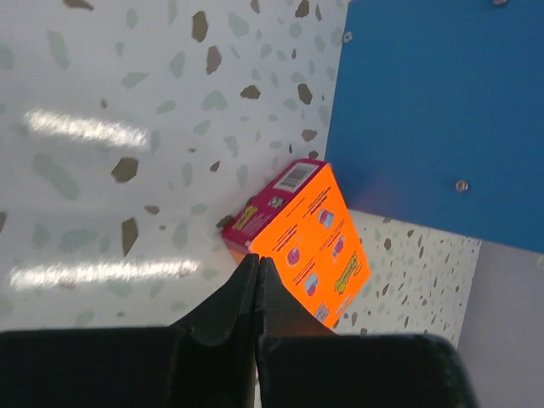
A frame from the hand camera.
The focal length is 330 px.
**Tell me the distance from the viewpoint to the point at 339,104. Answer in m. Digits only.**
0.33

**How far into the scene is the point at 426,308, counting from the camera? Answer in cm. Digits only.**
59

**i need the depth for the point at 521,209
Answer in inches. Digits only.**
8

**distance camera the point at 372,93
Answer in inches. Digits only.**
12

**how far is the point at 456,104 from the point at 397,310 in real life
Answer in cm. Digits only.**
36

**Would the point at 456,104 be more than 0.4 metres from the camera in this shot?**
no

